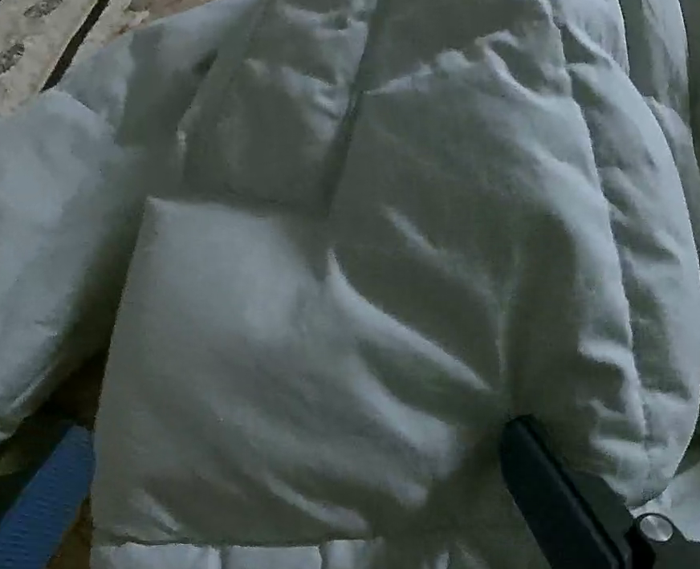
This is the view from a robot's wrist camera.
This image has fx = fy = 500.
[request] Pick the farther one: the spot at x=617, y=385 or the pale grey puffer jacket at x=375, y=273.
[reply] the pale grey puffer jacket at x=375, y=273
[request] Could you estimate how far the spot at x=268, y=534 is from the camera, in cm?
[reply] about 11.2 cm
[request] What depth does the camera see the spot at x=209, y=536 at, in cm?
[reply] about 11.5 cm
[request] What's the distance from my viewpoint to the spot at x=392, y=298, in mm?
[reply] about 117 mm
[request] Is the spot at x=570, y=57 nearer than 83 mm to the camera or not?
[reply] nope
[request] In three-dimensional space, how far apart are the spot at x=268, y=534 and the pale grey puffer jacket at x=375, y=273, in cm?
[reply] about 7.1 cm
